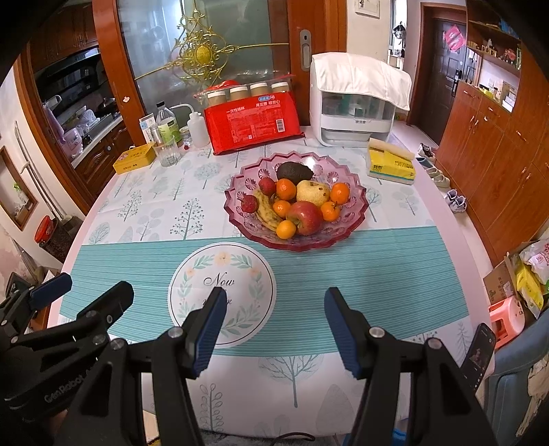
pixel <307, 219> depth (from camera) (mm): 361
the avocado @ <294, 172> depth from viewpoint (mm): 424
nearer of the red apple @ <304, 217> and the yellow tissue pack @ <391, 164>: red apple
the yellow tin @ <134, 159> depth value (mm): 611
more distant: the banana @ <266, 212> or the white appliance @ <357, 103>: white appliance
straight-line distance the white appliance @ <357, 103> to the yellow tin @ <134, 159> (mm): 773
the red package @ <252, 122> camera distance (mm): 558
